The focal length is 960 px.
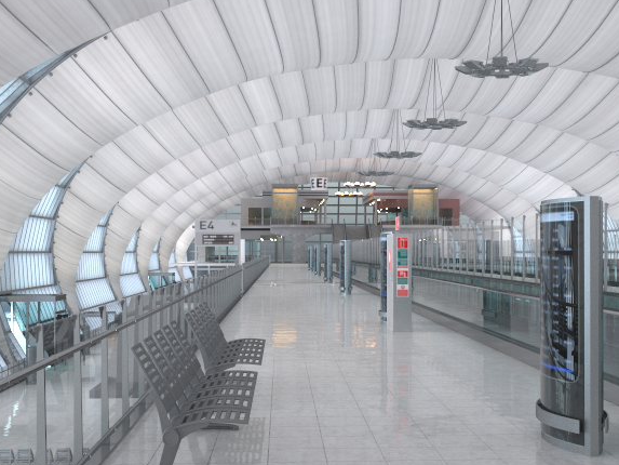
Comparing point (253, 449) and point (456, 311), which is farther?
point (456, 311)

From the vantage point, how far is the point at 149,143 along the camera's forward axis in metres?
64.1

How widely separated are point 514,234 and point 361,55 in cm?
3137

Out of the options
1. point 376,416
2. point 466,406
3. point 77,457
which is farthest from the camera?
point 466,406

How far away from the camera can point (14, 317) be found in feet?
172

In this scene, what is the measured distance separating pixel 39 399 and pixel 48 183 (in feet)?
148

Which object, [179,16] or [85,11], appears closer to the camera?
[85,11]

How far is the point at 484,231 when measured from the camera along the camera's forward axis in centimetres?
2281

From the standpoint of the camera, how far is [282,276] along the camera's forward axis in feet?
190

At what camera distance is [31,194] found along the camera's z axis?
159ft

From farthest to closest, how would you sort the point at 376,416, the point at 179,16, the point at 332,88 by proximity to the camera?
the point at 332,88 → the point at 179,16 → the point at 376,416

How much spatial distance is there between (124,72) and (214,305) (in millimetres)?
27281

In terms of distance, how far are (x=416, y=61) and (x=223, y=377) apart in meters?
55.9

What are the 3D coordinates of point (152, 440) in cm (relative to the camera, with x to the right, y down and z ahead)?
(-122, 163, 752)

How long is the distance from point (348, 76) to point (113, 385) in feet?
185

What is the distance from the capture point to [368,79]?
6352 centimetres

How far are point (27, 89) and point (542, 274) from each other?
39023 millimetres

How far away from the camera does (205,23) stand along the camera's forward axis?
1718 inches

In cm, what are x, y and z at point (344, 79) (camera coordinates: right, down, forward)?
(229, -1007, 6322)

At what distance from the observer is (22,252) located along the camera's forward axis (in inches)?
2278

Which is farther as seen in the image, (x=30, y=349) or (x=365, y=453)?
(x=365, y=453)

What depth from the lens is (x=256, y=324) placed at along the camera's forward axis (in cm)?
1938

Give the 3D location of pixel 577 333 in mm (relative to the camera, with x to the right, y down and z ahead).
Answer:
(1962, 740, 6949)
